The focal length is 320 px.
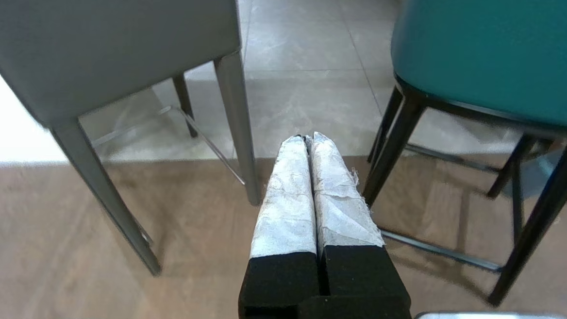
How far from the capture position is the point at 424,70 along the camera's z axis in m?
0.460

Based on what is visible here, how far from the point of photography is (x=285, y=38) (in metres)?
1.776

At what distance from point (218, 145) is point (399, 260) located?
73.2cm

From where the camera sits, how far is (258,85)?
145.9 cm

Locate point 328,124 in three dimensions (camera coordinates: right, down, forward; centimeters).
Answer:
(18.1, -14.2, 127.0)

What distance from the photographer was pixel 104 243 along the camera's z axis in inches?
35.70

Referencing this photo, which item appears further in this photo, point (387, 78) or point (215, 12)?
point (387, 78)

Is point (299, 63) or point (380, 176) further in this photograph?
point (299, 63)

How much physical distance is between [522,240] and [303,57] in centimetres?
127.5

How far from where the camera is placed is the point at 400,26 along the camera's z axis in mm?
472

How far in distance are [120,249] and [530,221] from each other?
1.001m

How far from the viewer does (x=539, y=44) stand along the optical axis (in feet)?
1.189

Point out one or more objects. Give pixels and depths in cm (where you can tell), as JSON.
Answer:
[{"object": "wood floor", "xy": [40, 236], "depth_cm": 91.9}, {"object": "teal stool", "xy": [491, 47], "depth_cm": 38.6}, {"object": "pale tile floor", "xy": [302, 56], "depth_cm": 163.9}, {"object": "dark grey stool", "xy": [98, 47], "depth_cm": 45.5}, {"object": "thin metal footrest bar", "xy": [209, 143]}]

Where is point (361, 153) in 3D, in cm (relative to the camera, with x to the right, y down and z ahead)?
(28.3, -2.1, 115.1)

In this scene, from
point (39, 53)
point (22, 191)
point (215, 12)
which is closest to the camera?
point (39, 53)

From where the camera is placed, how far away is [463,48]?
0.403 metres

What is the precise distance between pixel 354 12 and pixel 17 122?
1897 mm

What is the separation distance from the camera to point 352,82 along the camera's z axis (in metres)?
1.476
